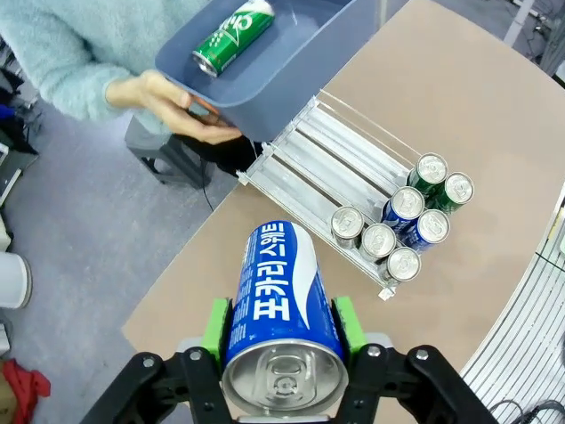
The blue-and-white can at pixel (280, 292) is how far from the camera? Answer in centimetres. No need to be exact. roughly 13 cm
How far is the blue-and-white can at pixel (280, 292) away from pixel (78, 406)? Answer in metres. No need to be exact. roughly 2.17 m
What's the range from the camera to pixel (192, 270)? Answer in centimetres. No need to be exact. roughly 64 cm
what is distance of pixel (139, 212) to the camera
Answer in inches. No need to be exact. roughly 67 in
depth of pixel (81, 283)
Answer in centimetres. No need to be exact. roughly 163 cm
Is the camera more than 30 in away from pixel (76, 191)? yes
